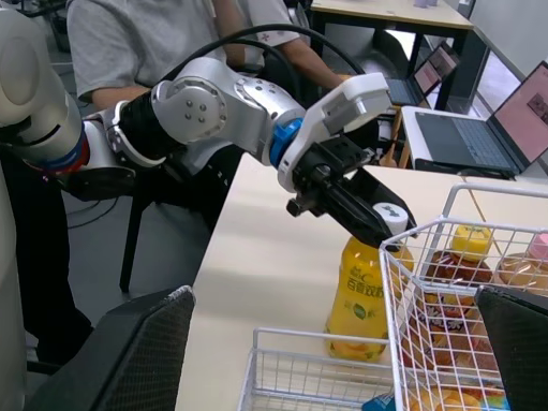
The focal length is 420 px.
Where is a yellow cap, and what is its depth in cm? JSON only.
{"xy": [472, 240], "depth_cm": 32.8}
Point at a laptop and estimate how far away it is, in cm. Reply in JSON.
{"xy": [546, 106], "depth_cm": 105.2}
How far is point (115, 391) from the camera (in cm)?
6.2
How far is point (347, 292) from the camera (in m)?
0.353
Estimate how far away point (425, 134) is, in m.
1.170
